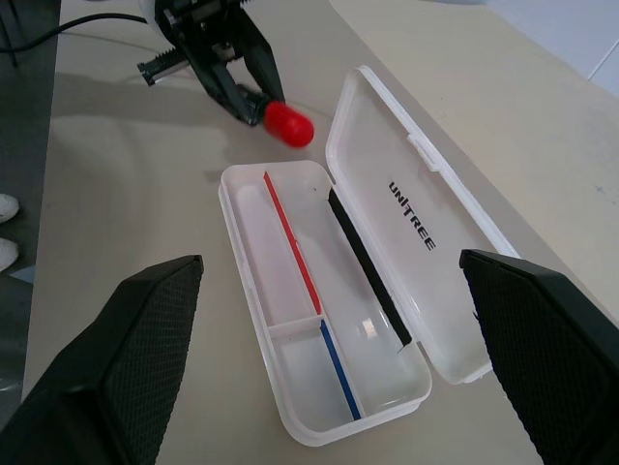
lens-to-point (90, 170) distance (millimetres):
285
point (118, 317)/point (315, 378) farther from lens:
point (315, 378)
point (369, 122) depth (from camera) (millimetres):
250
greater camera distance (point (598, 220), point (506, 386)):
point (598, 220)
point (130, 440) distance from viewpoint (millimetres):
60
